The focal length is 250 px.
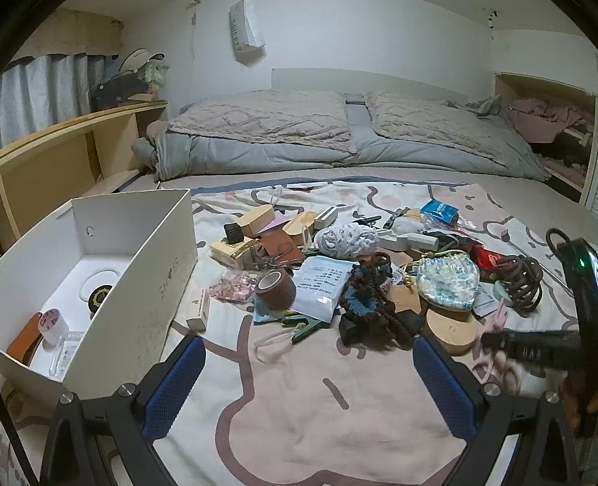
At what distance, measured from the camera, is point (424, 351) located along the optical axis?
8.9cm

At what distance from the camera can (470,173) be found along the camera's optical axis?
0.836m

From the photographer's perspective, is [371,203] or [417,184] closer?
[371,203]

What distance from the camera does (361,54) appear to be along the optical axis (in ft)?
3.195

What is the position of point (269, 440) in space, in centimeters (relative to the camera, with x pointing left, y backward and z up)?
(2.4, -14.7, -15.0)

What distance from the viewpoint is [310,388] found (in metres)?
0.190

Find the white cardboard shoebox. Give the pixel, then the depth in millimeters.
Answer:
(163, 247), 237 millimeters

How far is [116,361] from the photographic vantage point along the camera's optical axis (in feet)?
0.434

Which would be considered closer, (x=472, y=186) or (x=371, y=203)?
(x=371, y=203)

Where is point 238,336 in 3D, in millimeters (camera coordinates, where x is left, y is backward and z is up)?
(63, -241, -96)

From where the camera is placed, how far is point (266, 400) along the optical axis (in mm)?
180

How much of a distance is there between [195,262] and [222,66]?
3.643 ft

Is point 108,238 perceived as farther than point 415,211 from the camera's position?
No

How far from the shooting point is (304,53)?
0.969 m

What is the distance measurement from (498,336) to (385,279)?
5.50 inches

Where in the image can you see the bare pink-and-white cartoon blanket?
[309, 426]

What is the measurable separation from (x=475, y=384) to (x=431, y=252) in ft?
0.936

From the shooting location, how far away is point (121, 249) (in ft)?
1.164

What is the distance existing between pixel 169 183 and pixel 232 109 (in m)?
0.349
